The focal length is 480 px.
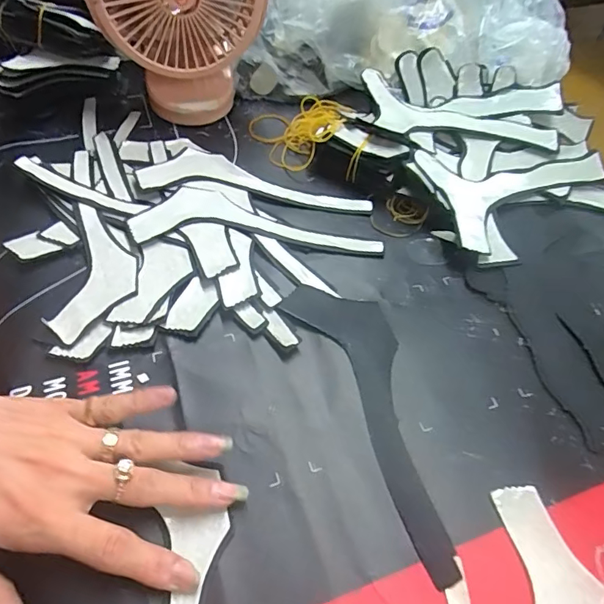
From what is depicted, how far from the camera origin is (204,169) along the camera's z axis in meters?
0.39

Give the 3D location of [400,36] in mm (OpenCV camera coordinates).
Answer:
(94, -251, 443)

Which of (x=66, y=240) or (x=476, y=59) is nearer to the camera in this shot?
(x=66, y=240)

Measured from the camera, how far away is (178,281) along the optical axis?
0.32 metres

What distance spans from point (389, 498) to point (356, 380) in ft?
0.23

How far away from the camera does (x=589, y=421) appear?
29.7 cm

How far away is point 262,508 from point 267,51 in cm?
39.6

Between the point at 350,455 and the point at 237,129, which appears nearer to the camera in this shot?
the point at 350,455

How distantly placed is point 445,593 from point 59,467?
19.8 centimetres

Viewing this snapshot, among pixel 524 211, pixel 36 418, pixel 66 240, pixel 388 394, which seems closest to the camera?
pixel 36 418

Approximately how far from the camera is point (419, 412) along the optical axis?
29.0 cm

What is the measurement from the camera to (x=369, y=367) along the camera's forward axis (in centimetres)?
30.9

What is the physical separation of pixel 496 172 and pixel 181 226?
0.27 m

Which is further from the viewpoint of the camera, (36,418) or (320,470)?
(320,470)

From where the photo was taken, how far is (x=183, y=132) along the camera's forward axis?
42.3 centimetres

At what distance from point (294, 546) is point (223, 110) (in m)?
0.36

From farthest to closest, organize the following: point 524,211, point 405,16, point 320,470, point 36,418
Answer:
point 405,16 → point 524,211 → point 320,470 → point 36,418

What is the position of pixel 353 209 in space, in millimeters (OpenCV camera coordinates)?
(42, -76, 386)

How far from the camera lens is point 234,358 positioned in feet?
1.01

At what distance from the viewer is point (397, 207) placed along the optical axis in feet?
1.28

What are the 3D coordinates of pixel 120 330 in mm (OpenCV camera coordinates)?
(-116, 18, 303)

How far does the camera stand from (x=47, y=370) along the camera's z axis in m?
0.29

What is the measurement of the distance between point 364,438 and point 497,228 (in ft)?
0.67
